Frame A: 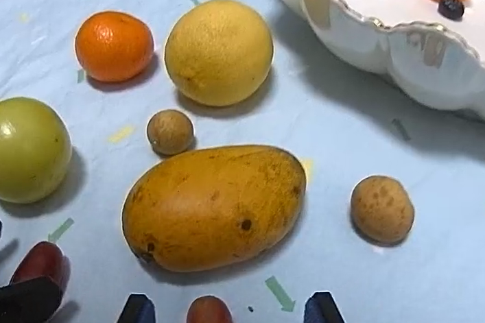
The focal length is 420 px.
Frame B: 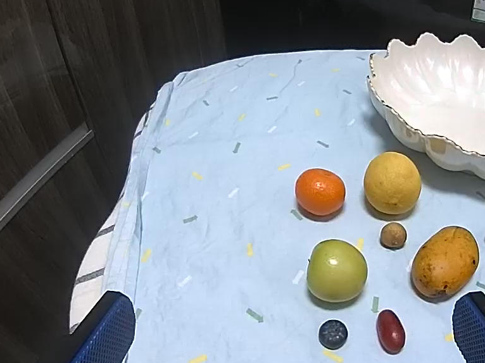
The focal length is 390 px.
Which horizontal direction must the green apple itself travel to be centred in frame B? Left.
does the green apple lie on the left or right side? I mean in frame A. Left.
